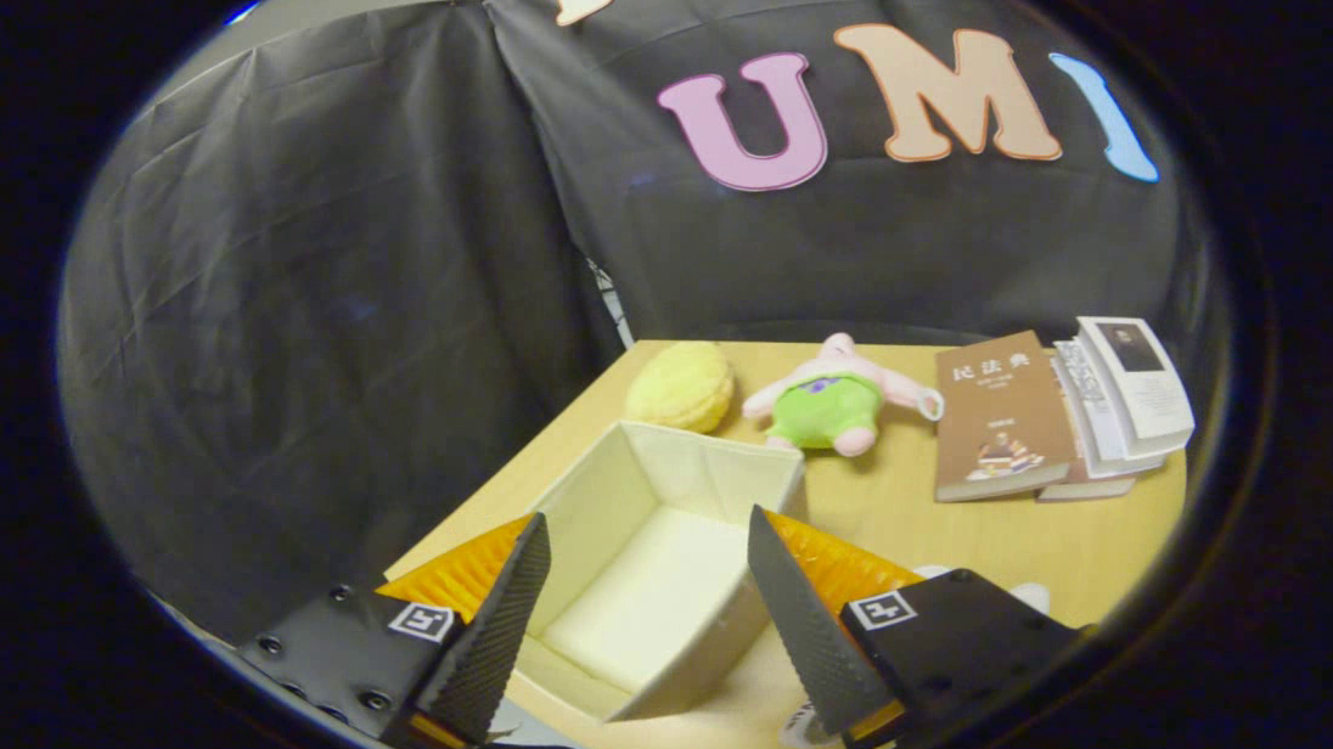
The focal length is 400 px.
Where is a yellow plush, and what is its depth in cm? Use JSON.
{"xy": [680, 386], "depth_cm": 55.1}
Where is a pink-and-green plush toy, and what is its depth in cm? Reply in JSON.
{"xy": [837, 405], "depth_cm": 40.2}
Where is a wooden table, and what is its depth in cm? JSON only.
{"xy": [956, 542], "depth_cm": 27.3}
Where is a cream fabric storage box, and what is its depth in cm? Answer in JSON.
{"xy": [652, 568], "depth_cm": 37.8}
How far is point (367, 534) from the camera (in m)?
0.54
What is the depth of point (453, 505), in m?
0.68
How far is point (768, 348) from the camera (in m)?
0.73
